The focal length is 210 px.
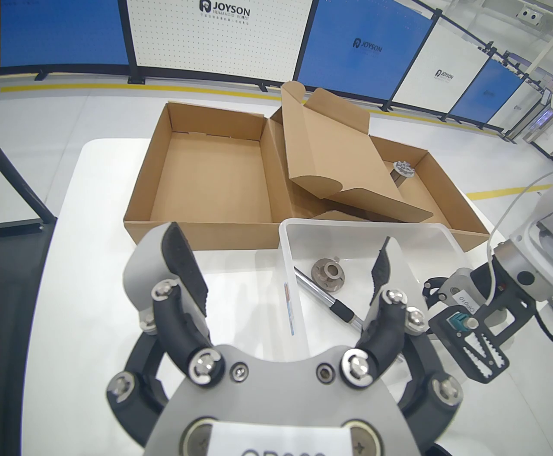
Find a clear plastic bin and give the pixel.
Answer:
(362, 224)

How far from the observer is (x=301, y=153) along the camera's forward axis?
14.15 inches

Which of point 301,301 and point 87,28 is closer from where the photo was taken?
point 301,301

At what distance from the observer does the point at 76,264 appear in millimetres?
289

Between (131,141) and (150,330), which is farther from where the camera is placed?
(131,141)

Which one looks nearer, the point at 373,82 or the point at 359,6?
the point at 359,6

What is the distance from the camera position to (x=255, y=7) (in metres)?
1.453

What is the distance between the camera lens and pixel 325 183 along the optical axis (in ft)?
0.995

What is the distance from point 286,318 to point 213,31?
83.78 inches

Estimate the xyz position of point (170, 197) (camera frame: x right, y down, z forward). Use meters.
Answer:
(-0.184, -0.059, 0.377)

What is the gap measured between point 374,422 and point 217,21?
2.215 m

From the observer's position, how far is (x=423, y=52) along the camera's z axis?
202.2 cm

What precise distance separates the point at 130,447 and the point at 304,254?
327 mm

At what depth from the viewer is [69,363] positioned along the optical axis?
0.229 m

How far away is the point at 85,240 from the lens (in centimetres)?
31.1

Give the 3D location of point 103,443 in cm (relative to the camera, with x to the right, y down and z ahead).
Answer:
(-18.5, 23.8, 20.0)

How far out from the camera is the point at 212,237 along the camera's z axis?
312 mm

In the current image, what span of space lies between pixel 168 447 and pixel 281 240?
8.52 inches
